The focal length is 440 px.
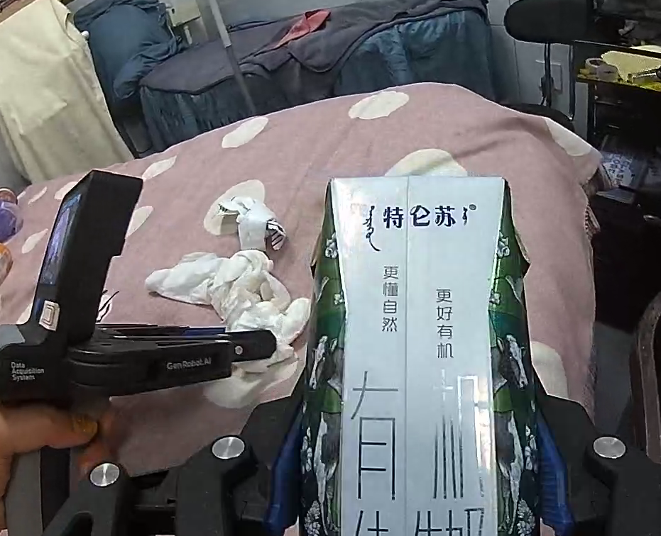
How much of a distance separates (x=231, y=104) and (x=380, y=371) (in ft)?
4.151

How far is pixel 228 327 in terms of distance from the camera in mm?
336

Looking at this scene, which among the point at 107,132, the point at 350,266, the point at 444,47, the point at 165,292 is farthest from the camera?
the point at 107,132

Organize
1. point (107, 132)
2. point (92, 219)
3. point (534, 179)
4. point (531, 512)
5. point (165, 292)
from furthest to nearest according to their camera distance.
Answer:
point (107, 132)
point (165, 292)
point (534, 179)
point (92, 219)
point (531, 512)

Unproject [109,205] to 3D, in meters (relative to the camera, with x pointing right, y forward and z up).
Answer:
(-0.107, 0.189, 0.028)

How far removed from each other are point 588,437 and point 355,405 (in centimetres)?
4.9

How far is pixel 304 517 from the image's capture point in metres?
0.080

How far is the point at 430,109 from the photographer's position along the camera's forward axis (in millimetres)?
408

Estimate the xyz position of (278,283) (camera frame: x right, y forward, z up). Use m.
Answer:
(-0.040, 0.335, -0.012)

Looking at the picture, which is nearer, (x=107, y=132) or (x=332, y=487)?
(x=332, y=487)

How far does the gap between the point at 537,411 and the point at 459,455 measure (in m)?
0.025

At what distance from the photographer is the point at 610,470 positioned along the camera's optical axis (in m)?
0.061

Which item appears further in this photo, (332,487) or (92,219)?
(92,219)

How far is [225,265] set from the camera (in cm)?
35.9

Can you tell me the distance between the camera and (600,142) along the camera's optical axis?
671 millimetres

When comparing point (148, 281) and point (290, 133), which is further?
point (290, 133)

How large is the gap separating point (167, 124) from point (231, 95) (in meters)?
0.777

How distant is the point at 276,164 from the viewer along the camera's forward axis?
1.455 feet

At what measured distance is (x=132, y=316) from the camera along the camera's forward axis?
13.98 inches

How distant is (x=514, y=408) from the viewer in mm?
77

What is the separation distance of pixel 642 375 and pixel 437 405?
0.212 meters

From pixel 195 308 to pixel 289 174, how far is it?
0.155m

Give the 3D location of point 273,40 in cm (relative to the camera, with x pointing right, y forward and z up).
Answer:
(-17.4, 104.2, 59.4)
